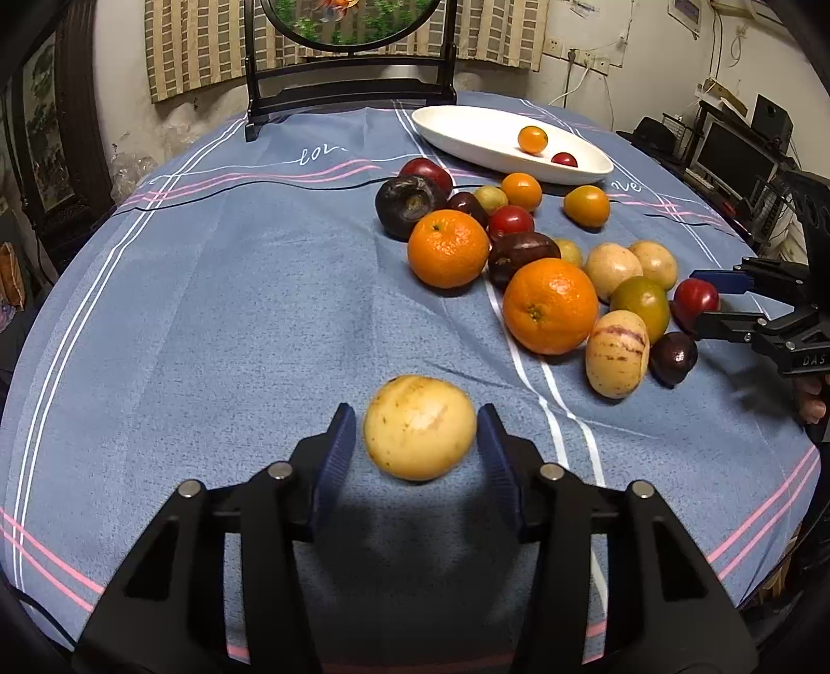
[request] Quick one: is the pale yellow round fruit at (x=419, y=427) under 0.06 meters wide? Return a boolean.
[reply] true
